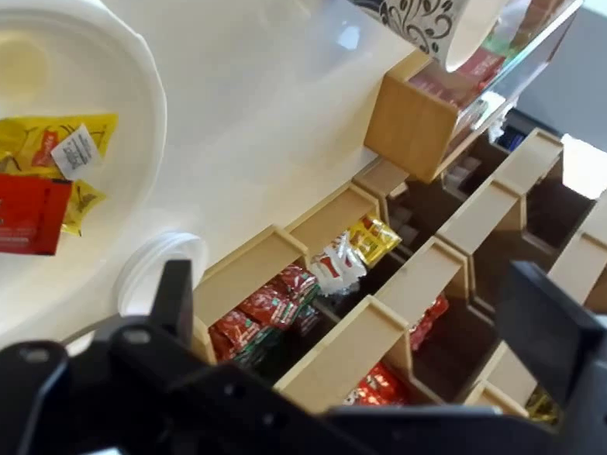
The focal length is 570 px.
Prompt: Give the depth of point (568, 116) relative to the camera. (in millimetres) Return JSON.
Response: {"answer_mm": 2636}

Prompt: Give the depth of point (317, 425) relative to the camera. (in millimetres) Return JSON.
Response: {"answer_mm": 82}

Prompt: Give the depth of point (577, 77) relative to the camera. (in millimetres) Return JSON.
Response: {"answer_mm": 2536}

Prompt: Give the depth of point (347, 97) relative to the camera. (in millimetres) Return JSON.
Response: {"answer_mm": 592}

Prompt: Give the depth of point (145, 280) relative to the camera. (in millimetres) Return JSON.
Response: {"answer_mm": 442}

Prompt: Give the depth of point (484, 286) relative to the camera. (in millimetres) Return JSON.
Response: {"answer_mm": 838}

